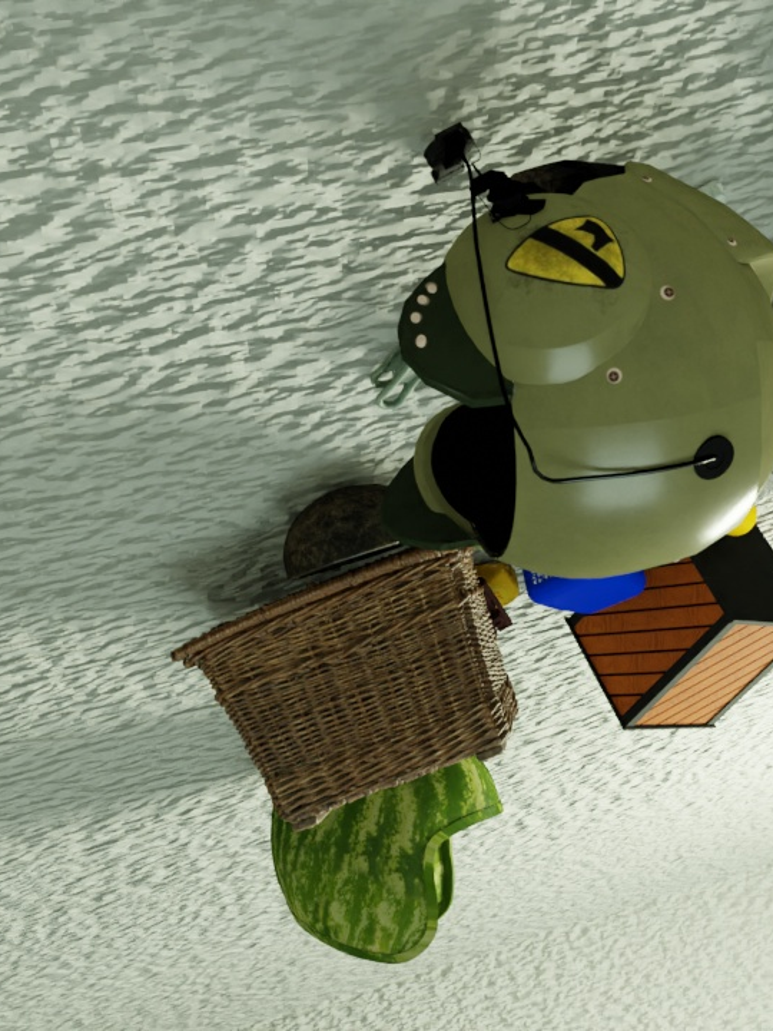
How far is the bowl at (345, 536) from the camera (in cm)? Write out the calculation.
Edges: (285, 572), (391, 535)
Physical size ≈ 8.9 cm
Apparent size = √((391 − 285)² + (572 − 535)²) = 112 px
Focal length ≈ 1310 px
Depth = focal length × physical size / apparent size = 1310 × 8.9 / 112 = 104.1 cm
